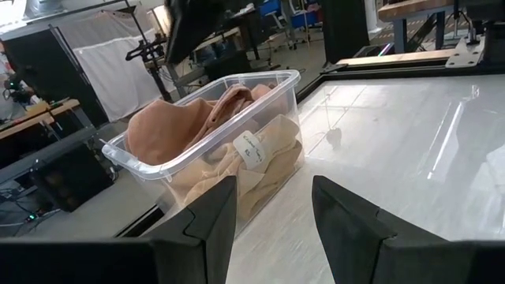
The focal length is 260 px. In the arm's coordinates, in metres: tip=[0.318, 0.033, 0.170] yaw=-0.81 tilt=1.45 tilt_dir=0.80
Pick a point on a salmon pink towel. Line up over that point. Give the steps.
Salmon pink towel: pixel (170, 130)
Going straight down, the gripper lands: below the image
Gap right in the image: about -0.134 m
Gap up in the image: about 0.216 m
Image right, in the arm's axes = (cos(yaw), sin(yaw)) = (cos(-0.81), sin(-0.81)) = (0.689, -0.724)
Image up, in the arm's axes = (-sin(yaw), cos(yaw)) = (0.724, 0.689)
Move = gap right * image right + gap up * image up = -0.134 * (0.689, -0.724) + 0.216 * (0.724, 0.689) = (0.064, 0.246) m
Goal = tip + move = (0.318, 0.033) + (0.064, 0.246) = (0.382, 0.279) m
Distance to move = sqrt(0.064^2 + 0.246^2) = 0.254 m
Lined up already (within 0.02 m)? 0.254 >= 0.02, so no
